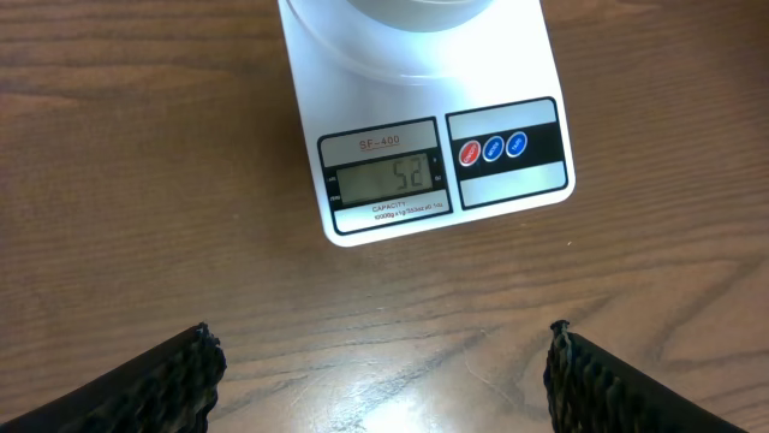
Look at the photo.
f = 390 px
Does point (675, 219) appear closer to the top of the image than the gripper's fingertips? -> yes
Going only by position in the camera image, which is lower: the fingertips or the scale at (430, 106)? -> the fingertips
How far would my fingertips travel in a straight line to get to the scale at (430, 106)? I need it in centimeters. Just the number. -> 15.8
